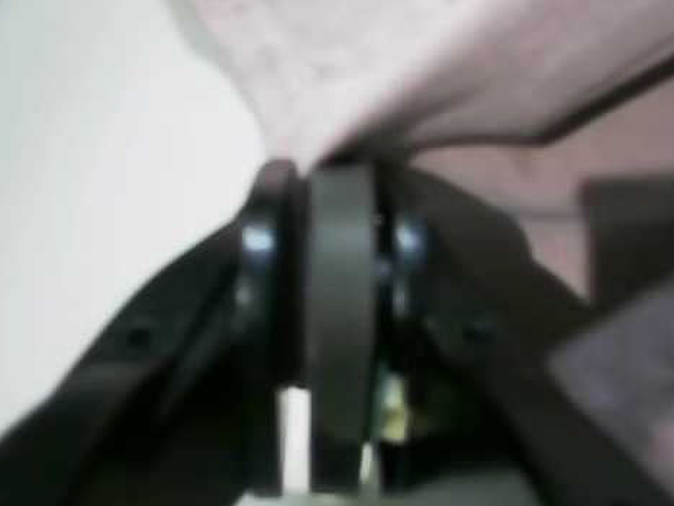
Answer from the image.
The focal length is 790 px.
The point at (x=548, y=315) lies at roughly 14 cm from the camera.
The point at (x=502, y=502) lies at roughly 7 cm from the camera.
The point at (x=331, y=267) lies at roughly 9 cm from the camera.
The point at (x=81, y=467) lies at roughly 7 cm from the camera.
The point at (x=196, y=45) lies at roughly 23 cm from the camera.
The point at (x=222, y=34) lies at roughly 22 cm from the camera.
